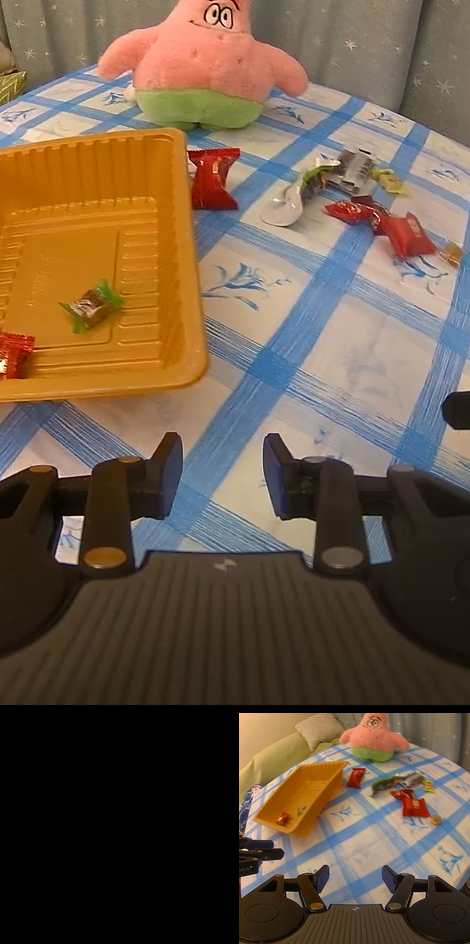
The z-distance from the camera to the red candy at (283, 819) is 0.344 m.
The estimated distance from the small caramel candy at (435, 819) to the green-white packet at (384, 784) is 0.154 m.
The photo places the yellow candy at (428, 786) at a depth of 0.303 m.
